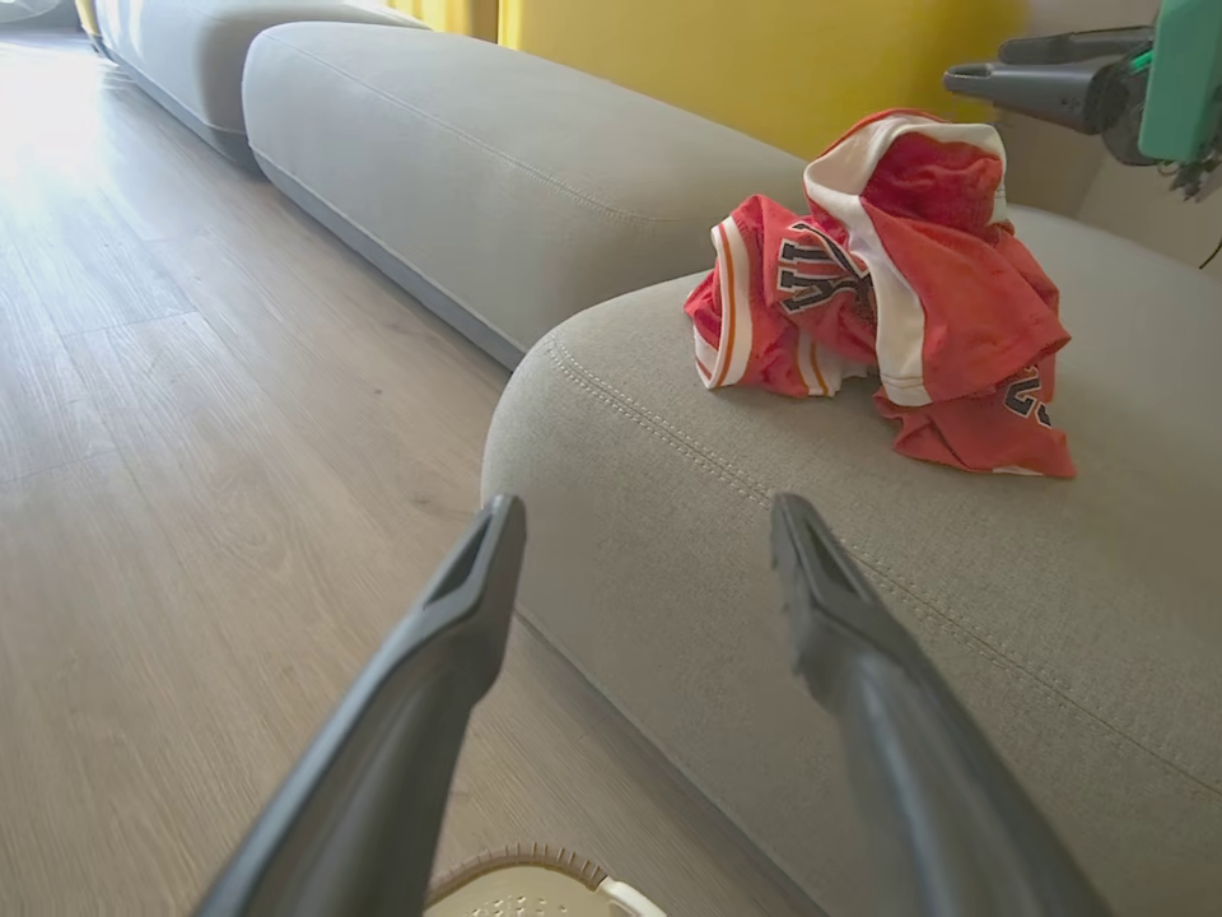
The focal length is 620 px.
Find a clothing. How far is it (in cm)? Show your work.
Position in the image: (890, 284)
Edges: (714, 248), (1057, 312)
Span in pixels = √((1057 - 714)² + (312 - 248)²) = 349 px
True span ≈ 19.0 cm
Distance = focal length × true span / span in pixels = 620 × 19.0 / 349 = 33.8 cm
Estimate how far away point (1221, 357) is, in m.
0.589
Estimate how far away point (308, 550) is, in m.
0.647
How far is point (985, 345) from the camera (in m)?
0.318
